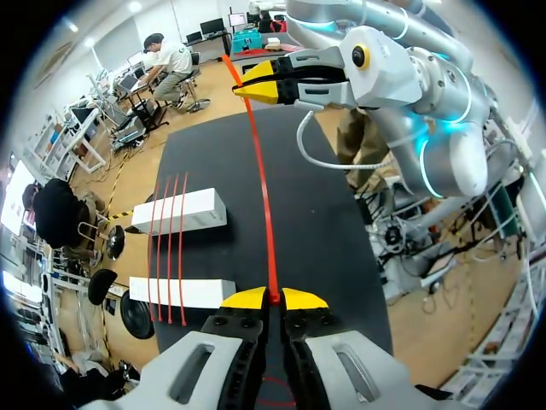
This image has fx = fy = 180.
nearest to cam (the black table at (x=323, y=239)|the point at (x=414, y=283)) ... the black table at (x=323, y=239)
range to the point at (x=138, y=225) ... 16.0 in
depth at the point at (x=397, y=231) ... 41.2 in
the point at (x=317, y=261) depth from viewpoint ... 18.1 in
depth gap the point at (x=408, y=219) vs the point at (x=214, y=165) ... 16.8 in
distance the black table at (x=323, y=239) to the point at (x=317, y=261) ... 2.5 in
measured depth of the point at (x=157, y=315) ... 15.4 in
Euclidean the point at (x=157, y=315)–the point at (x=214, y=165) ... 21.5 in
